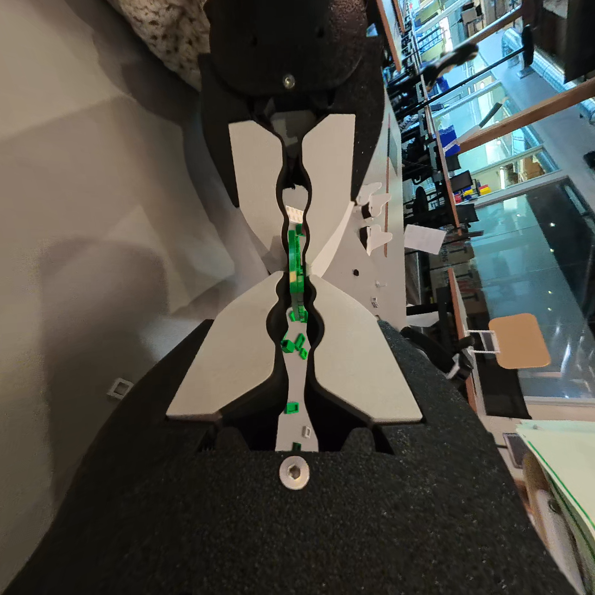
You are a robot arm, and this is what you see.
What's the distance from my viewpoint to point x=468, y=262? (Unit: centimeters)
460.5 cm
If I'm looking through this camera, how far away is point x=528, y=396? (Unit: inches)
115.7 in
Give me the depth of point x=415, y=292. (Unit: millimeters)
4414 mm
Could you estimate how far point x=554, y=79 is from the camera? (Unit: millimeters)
4174 mm
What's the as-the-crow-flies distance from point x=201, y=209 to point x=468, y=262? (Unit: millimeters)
5472 mm
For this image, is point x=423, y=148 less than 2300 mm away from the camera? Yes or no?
no
